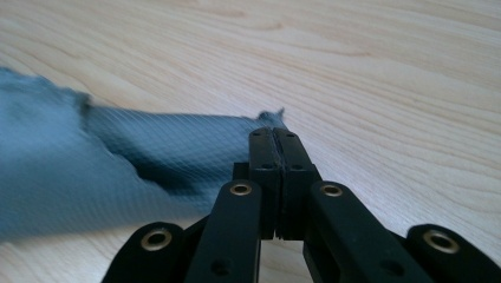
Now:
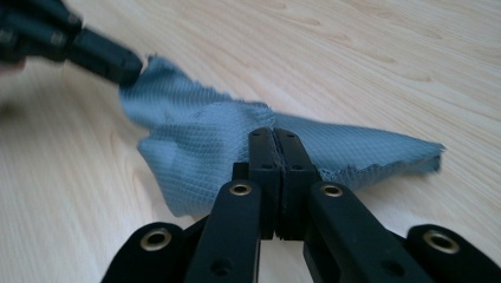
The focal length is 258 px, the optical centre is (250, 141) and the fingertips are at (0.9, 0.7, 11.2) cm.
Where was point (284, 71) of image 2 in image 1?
[120, 53]
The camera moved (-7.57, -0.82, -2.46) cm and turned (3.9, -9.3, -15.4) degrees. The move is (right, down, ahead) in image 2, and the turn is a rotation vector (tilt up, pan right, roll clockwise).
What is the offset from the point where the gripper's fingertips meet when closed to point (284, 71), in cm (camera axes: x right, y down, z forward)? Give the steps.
In image 1: (120, 53)
Lens distortion: small
Without the rotation = (120, 53) rotated by (-3.9, 9.3, 15.4) degrees = (194, 53)
Shift in x = 194 - 284 = -90 px
Pixels from centre = 194 - 250 = -56 px
Depth = (focal length × move right - pixels from centre × move ahead) / shift = (258 × (-7.57) - (-56) × (-2.46)) / (-90) = (-1953.06 - 137.76) / (-90) = -2090.82 / (-90) = 23.2 cm
Right of the camera = (x - centre x) × depth / focal length = (284 - 250) × 23.2 / 258 = 3.1 cm
Down from the camera = (y - centre y) × depth / focal length = (71 - 141) × 23.2 / 258 = -6.3 cm
Offset = (right, down, depth) - fingertips = (3.1, -6.3, 23.2) - (0.9, 0.7, 11.2) = (2.2, -7.0, 12.0) cm
Between the fingers? no
